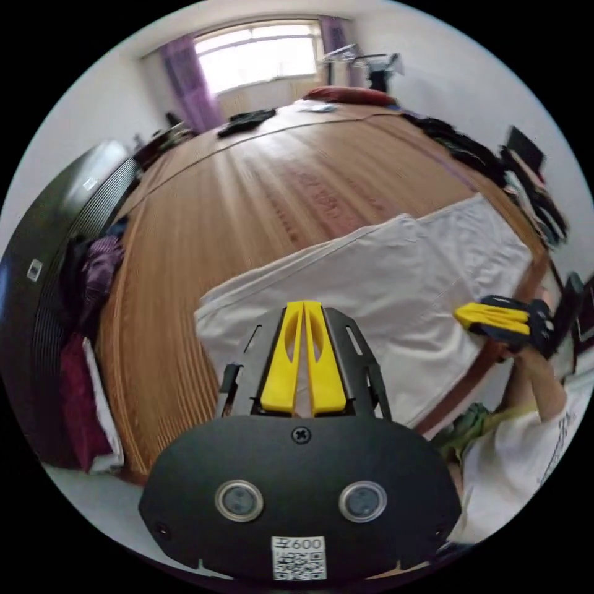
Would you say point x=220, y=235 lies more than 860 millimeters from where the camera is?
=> No
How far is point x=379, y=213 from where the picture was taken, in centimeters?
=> 35.8 centimeters
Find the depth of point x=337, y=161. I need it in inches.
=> 18.2 inches
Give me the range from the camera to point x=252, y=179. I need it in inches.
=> 18.3 inches
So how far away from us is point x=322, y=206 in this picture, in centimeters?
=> 38.3 centimeters
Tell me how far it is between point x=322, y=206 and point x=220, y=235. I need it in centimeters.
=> 25.6 centimeters
